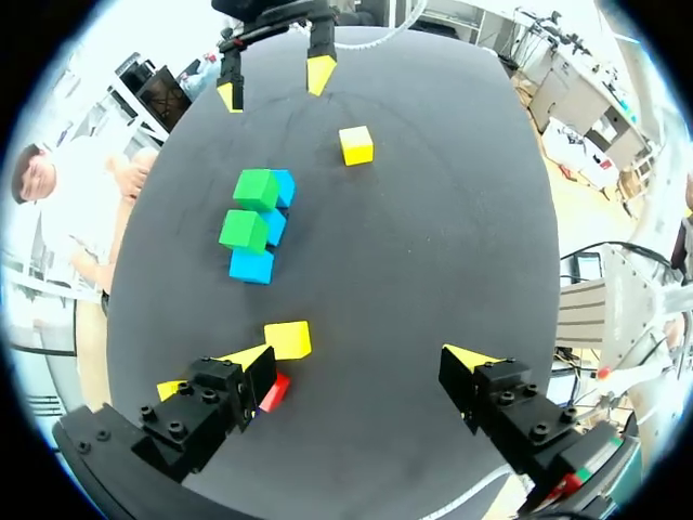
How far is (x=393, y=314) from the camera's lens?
7.91 inches

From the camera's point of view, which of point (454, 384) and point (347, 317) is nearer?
point (454, 384)

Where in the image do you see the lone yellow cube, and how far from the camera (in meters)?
(356, 144), 0.211 meters

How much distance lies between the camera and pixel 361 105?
0.866ft

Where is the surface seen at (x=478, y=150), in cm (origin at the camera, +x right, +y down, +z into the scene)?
(15.8, -15.0, 24.0)

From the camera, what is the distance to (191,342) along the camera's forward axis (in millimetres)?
201

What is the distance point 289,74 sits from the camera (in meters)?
0.300

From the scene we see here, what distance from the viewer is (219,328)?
204mm

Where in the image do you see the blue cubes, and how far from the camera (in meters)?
[251, 265], 0.187 meters

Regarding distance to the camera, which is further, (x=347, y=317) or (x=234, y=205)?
(x=234, y=205)

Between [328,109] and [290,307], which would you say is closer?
[290,307]

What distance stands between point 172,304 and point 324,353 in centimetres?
20.2

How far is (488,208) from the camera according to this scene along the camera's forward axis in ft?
0.725

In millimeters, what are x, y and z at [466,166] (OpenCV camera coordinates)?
(132, -119, 235)

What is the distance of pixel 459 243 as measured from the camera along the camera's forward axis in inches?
8.40

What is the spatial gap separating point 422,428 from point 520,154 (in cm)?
36.8

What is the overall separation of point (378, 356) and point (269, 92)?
426 mm

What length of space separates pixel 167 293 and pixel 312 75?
296 mm

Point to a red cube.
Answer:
(273, 393)

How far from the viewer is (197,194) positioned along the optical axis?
245mm
